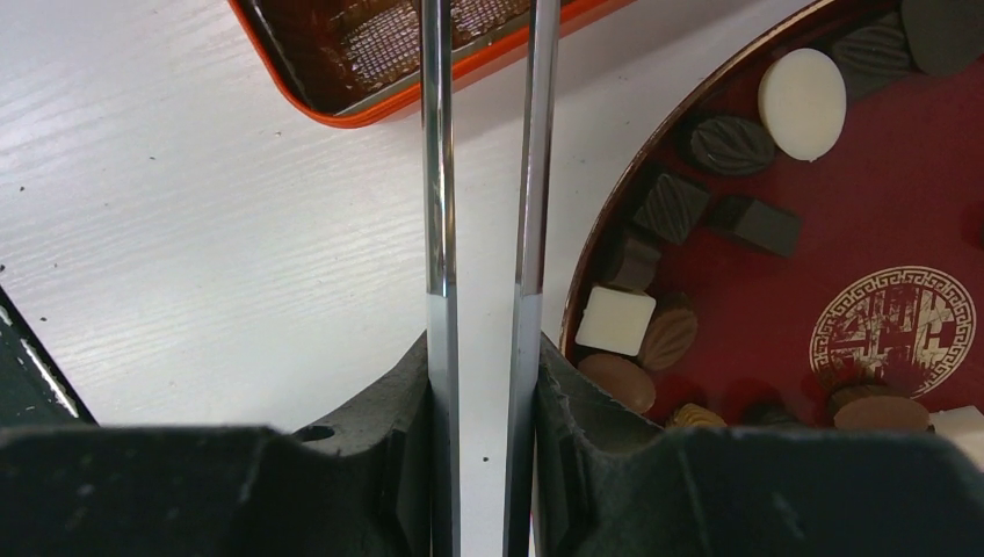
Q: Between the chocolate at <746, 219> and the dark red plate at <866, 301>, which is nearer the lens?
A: chocolate
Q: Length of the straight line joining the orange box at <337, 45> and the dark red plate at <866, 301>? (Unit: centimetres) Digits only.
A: 24.5
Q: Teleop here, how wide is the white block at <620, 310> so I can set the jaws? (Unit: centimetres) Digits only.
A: 2.7
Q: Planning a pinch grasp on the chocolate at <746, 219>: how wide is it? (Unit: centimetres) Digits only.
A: 1.7
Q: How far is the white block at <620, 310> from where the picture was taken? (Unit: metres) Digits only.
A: 0.206
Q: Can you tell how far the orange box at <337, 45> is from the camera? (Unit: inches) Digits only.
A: 7.5
